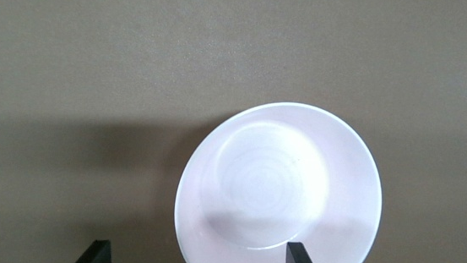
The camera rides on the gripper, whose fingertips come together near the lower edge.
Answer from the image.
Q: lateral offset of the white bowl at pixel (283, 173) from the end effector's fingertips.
right by 0.053 meters
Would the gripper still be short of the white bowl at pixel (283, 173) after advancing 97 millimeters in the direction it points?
no
